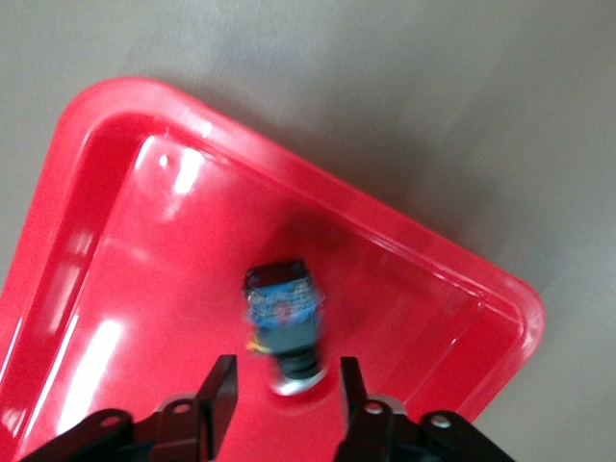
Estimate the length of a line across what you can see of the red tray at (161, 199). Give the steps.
Physical span: about 23.6 cm
Edge pixels: (11, 269), (502, 271)
Apparent span = sqrt((502 - 11)^2 + (271 - 269)^2) = 491 px
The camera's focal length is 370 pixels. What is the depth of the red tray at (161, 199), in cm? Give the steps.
Depth = focal length * physical span / apparent span = 370 * 23.6 / 491 = 17.8 cm
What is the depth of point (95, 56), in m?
0.169
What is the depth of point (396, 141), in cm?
19.2
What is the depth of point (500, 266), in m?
0.222
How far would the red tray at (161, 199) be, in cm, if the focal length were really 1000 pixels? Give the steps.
Depth = focal length * physical span / apparent span = 1000 * 23.6 / 491 = 48.1 cm
